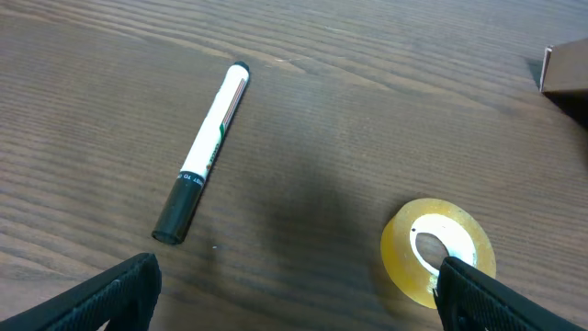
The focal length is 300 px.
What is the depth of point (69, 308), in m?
0.061
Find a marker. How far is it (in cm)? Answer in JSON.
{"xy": [172, 225], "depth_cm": 15.6}
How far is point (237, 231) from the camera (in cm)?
16.8
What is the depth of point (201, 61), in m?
0.241
